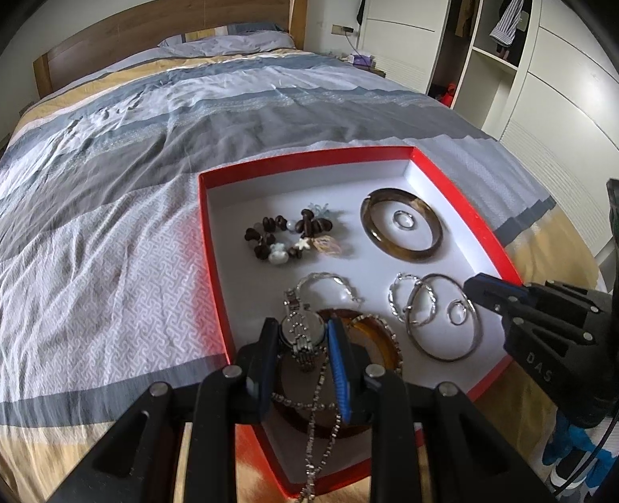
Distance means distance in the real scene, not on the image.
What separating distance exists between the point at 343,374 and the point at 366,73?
35.78 inches

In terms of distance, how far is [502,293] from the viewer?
12.6 cm

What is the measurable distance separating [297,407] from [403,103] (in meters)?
0.562

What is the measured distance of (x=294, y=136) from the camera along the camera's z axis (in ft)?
0.899

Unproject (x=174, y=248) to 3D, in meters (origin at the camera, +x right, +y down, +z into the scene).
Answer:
(-0.101, -0.003, 0.164)

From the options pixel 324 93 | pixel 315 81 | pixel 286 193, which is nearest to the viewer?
pixel 286 193

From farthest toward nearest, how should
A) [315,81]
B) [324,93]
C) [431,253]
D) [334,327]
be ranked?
[315,81]
[324,93]
[431,253]
[334,327]

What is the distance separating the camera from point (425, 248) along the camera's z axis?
0.191 metres

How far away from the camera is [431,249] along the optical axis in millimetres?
180

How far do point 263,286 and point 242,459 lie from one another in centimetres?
10.6

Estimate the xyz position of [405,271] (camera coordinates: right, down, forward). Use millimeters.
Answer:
(72, 15, 174)

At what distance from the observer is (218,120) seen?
30.4 cm

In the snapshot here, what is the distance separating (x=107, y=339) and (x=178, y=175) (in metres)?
0.171

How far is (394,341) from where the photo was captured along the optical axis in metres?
0.127

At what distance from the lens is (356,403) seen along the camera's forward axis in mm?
62

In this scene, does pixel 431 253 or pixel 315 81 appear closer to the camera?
pixel 431 253

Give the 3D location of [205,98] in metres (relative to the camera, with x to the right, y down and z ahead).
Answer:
(-0.203, -0.306, 0.385)

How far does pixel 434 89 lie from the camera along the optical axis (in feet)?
3.746

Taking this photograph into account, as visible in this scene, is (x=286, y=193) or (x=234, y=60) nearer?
(x=286, y=193)

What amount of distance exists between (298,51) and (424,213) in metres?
1.259

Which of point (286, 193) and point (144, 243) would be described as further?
point (286, 193)

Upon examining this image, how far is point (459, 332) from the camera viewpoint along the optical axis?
14.8cm

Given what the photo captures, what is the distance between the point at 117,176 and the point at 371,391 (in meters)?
0.319
